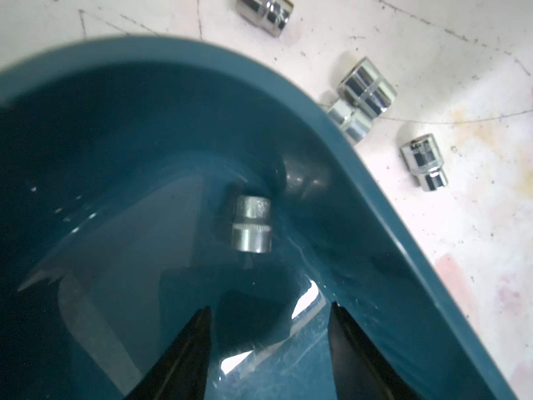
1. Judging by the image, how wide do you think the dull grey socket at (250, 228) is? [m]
0.018 m
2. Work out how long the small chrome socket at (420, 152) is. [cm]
3.1 cm
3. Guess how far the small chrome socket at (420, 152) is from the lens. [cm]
12.7 cm
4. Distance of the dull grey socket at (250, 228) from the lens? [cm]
10.1 cm
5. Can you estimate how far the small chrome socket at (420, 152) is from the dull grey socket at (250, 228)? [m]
0.104 m
